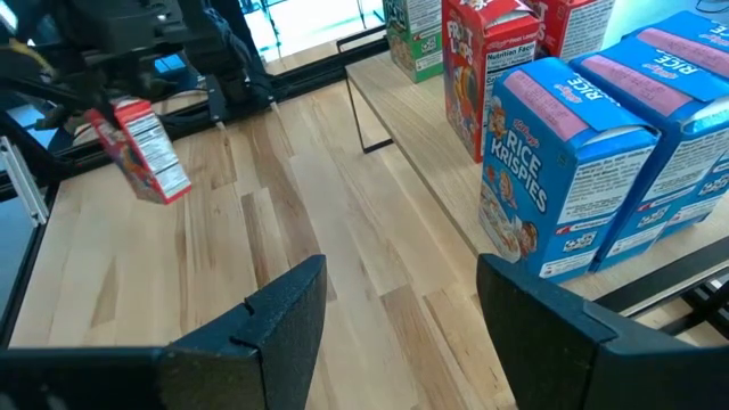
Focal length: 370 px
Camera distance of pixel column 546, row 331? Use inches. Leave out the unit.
2.8
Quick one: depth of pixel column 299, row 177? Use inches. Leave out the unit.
22.7
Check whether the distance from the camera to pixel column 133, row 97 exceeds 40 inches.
no
